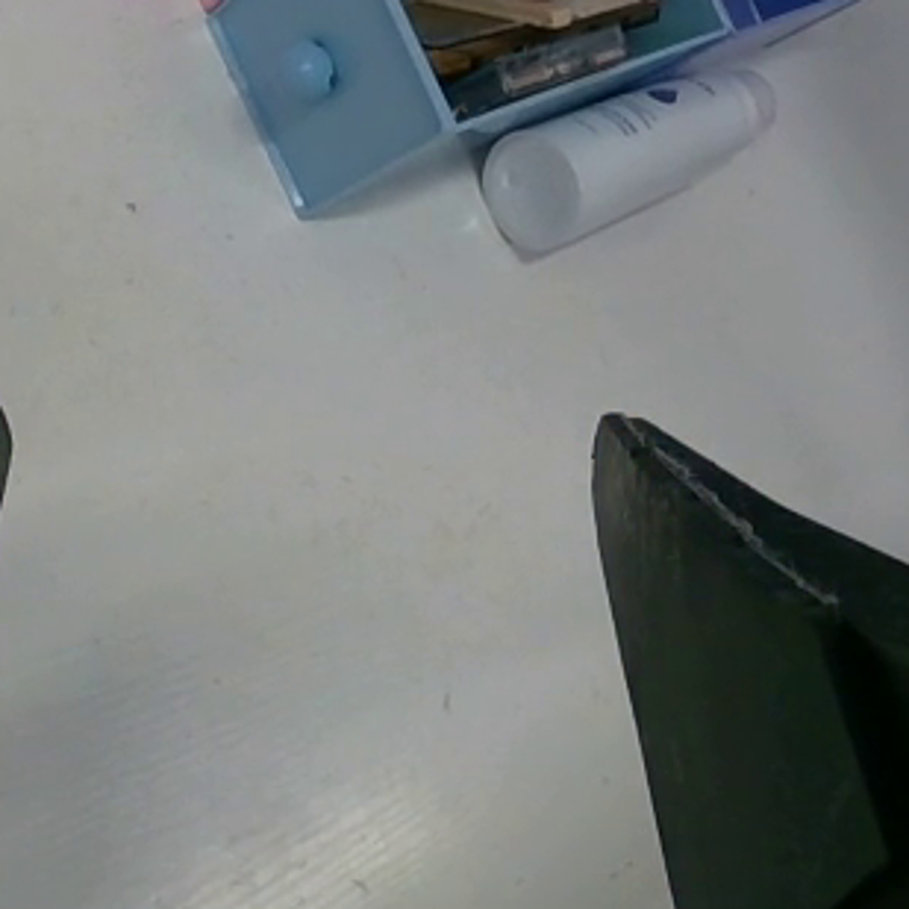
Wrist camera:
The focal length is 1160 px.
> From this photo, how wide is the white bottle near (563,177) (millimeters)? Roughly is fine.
41 millimeters
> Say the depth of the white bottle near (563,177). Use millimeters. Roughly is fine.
401 millimeters
